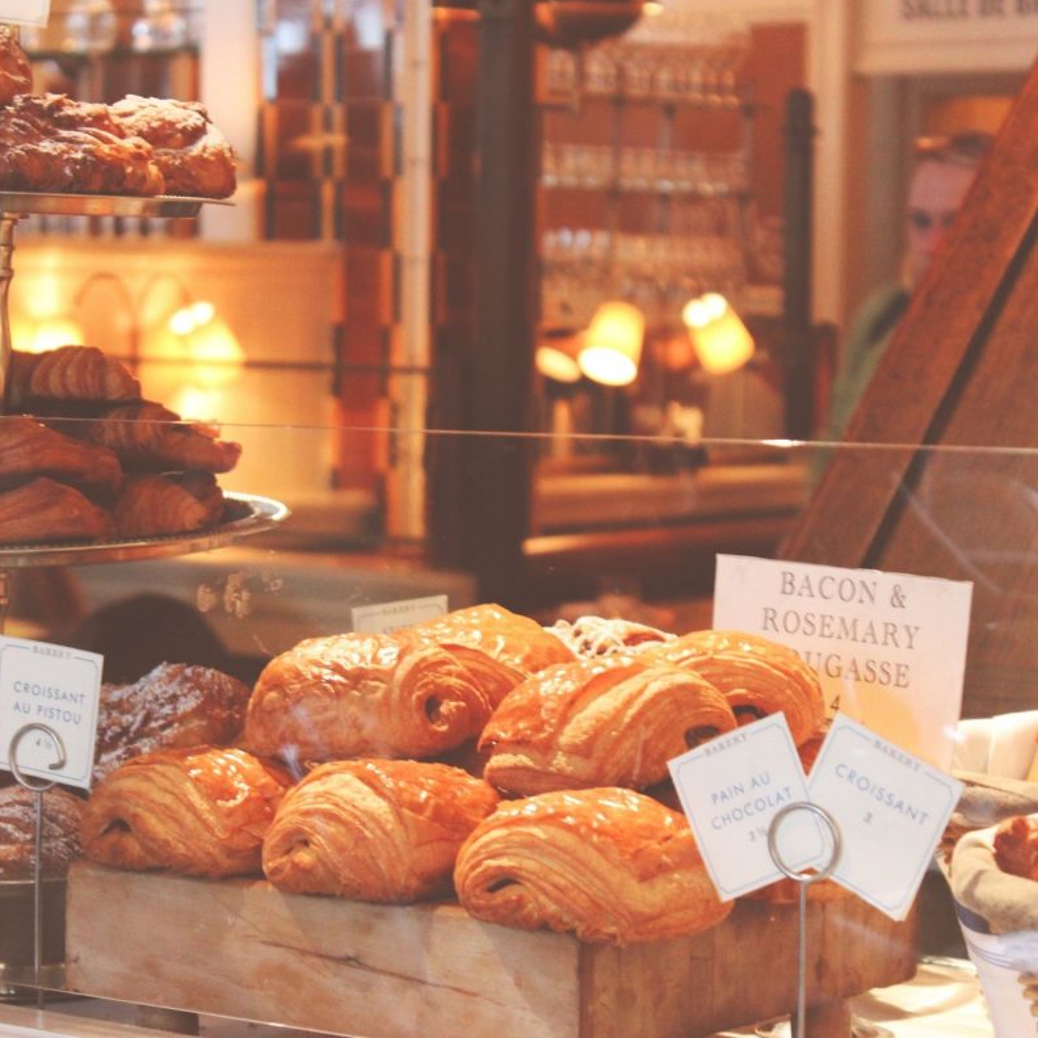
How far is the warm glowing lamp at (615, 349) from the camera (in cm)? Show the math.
Edges: (610, 301), (611, 387)
Real span: about 9.9 cm
Span in the image = sqrt((611 - 610)^2 + (387 - 301)^2) = 86 px
Focal length: about 3680 px
Distance = focal length * real span / span in the image = 3680 * 9.9 / 86 = 423.6 cm
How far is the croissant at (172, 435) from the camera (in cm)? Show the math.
Edges: (95, 419), (237, 465)
Real span: about 6.7 cm
Span in the image = sqrt((237 - 95)^2 + (465 - 419)^2) = 149 px
Distance = focal length * real span / span in the image = 3680 * 6.7 / 149 = 165.5 cm
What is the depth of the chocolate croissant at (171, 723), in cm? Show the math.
Edges: (97, 731), (249, 691)
Real span: about 6.7 cm
Span in the image = sqrt((249 - 97)^2 + (731 - 691)^2) = 157 px
Distance = focal length * real span / span in the image = 3680 * 6.7 / 157 = 157.0 cm
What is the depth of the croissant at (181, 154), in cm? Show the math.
Edges: (147, 97), (221, 200)
Real span: about 6.4 cm
Span in the image = sqrt((221 - 147)^2 + (200 - 97)^2) = 127 px
Distance = focal length * real span / span in the image = 3680 * 6.4 / 127 = 185.4 cm
